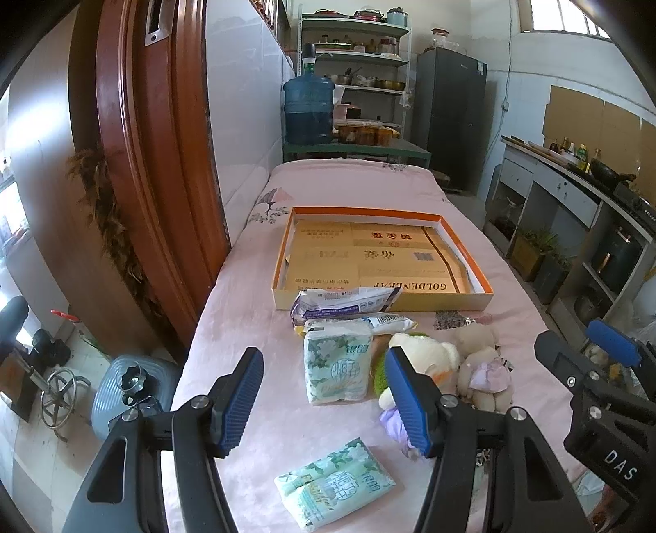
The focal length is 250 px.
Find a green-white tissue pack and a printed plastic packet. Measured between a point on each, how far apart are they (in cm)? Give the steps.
Green-white tissue pack: at (335, 348), depth ≈ 20.0 cm
Printed plastic packet: at (313, 302), depth ≈ 24.6 cm
Difference in the image plane ≈ 4.0 cm
Depth difference = 24.6 - 20.0 = 4.6 cm
Total distance = sqrt(difference in the image plane^2 + depth difference^2) = sqrt(4.0^2 + 4.6^2) = 6.1 cm
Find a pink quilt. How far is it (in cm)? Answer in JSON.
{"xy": [288, 433], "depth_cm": 19.5}
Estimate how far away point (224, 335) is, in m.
0.28
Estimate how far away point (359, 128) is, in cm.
113.9
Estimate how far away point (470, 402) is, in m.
0.21
